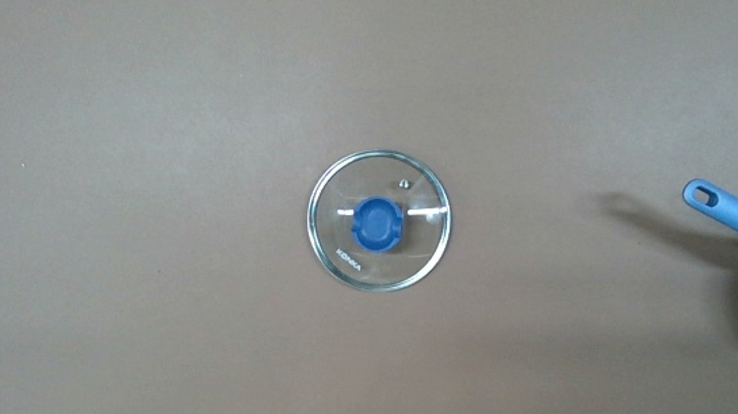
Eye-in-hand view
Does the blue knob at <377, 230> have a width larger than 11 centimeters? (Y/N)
N

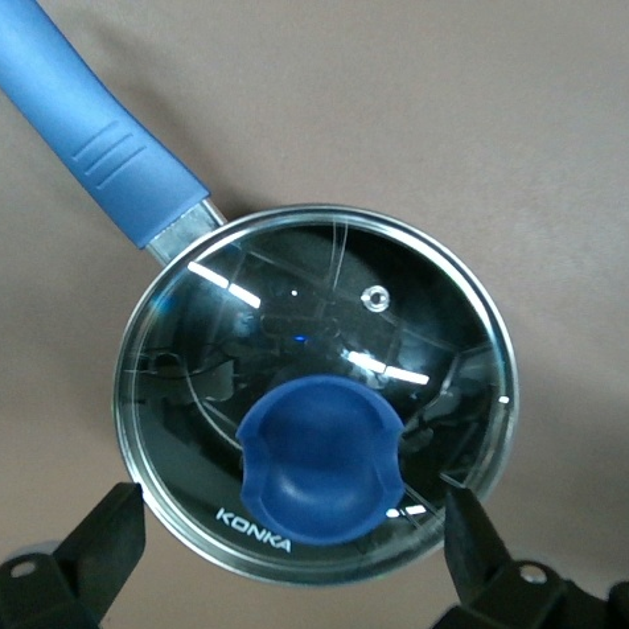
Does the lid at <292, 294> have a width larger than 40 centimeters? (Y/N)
N

